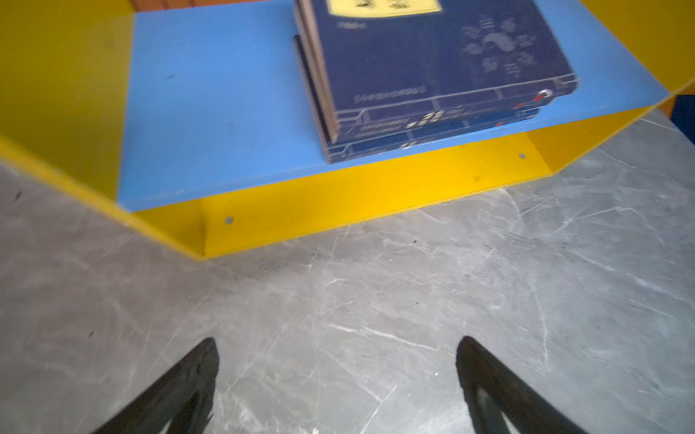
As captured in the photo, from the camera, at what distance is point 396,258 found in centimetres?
30.7

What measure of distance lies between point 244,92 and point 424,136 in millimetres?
155

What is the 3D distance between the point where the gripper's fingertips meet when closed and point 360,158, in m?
0.13

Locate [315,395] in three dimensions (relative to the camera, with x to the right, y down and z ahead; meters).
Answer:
(-0.024, 0.174, 0.248)

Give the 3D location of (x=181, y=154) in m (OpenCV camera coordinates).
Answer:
(-0.118, -0.041, 0.183)

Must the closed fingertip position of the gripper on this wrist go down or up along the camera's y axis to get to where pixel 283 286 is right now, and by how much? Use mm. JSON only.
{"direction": "down", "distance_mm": 30}

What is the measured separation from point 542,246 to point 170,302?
1.530 ft

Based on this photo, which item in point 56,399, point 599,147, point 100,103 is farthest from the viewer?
point 599,147

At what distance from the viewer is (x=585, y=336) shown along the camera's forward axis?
28.1cm

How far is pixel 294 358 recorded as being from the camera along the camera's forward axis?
0.852ft

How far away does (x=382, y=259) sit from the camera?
30.5 cm

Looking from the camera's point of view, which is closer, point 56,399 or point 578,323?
point 56,399

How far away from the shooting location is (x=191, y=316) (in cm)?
27.1

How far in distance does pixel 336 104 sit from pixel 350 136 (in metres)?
0.02

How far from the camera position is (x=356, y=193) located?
32.8 centimetres

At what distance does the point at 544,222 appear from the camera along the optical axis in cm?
33.6

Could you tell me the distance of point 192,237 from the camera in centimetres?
27.0

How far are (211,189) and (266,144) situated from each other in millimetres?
51

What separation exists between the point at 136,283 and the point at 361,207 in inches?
11.00

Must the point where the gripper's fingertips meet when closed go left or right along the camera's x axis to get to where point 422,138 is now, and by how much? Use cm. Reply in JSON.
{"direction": "right", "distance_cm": 6.7}

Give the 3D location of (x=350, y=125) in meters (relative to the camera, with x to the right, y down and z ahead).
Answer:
(0.008, -0.052, 0.156)

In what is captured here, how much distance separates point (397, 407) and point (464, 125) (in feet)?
0.85

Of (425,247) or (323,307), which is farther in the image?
(425,247)

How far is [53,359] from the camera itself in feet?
0.82

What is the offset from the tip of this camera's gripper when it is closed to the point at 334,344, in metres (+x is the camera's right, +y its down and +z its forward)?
(-0.004, 0.084, 0.172)

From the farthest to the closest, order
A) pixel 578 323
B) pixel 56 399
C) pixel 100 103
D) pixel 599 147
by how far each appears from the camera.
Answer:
pixel 599 147 > pixel 578 323 > pixel 56 399 > pixel 100 103
